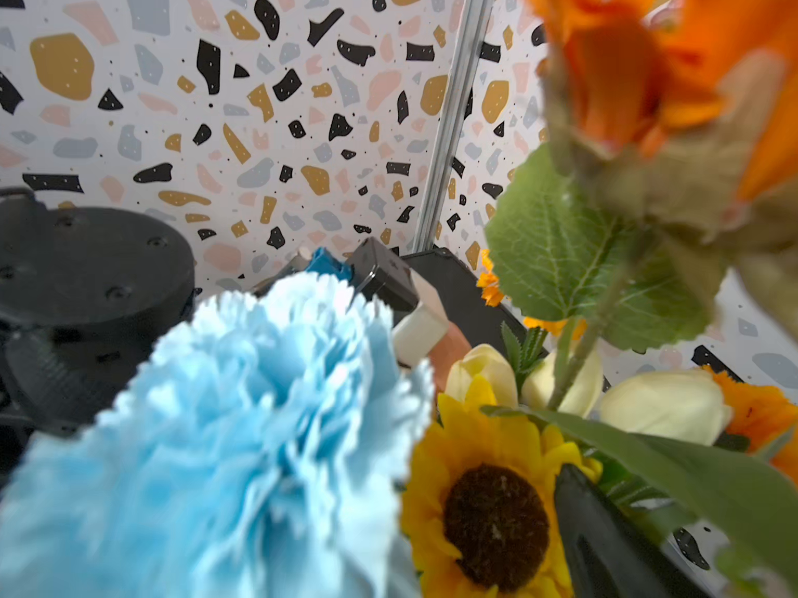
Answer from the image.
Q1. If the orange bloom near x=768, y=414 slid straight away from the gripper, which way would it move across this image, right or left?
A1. right

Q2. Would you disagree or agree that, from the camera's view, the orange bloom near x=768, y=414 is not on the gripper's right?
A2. disagree

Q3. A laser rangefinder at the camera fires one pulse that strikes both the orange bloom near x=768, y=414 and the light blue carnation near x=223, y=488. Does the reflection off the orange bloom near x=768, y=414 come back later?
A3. yes

